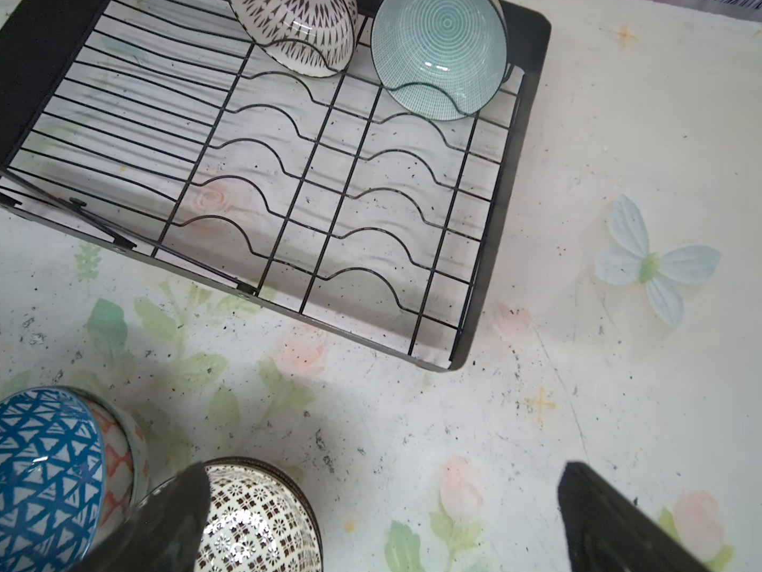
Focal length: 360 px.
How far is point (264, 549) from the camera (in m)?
0.199
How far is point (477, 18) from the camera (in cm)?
26.4
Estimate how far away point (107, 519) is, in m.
0.199
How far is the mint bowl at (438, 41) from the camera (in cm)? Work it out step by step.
Real span ≈ 10.9 cm
Edges: (370, 50), (506, 37)
Span in the image = √((506 − 370)² + (50 − 37)²) = 137 px
Distance = focal length × real span / span in the image = 360 × 10.9 / 137 = 28.6 cm
